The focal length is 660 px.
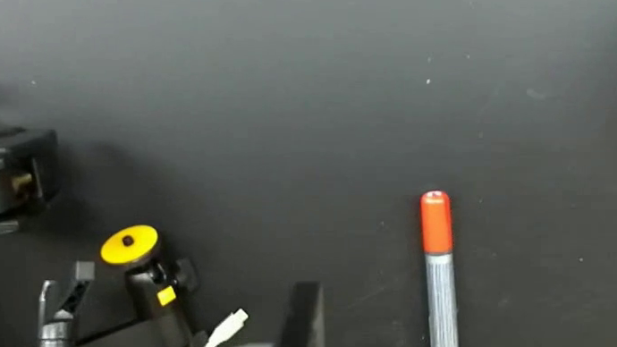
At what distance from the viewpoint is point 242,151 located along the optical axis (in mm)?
420

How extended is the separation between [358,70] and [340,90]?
16 millimetres

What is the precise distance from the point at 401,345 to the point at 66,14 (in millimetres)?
294

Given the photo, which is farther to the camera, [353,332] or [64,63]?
[353,332]

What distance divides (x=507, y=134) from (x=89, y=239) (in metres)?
0.276

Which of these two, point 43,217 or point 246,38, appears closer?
point 246,38

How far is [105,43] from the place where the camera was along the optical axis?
0.411 metres

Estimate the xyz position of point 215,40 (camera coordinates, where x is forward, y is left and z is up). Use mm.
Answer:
(406, 54, 78)

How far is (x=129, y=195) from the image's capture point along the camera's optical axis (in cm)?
43.1

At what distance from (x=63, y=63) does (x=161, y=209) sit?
103mm

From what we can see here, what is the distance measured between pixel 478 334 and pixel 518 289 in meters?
0.042

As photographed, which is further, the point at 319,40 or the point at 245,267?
the point at 245,267

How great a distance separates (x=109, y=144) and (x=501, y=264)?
0.861 ft

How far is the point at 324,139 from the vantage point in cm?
41.5

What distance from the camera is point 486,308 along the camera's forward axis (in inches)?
17.07

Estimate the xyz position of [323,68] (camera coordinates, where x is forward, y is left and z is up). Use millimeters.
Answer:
(406, -10, 63)

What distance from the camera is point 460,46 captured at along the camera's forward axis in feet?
1.303

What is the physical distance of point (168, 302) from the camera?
410 millimetres

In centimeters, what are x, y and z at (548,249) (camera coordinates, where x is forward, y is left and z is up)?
(42.2, -16.0, -5.0)

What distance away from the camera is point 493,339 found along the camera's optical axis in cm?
43.8

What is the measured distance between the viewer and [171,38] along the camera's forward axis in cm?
40.8
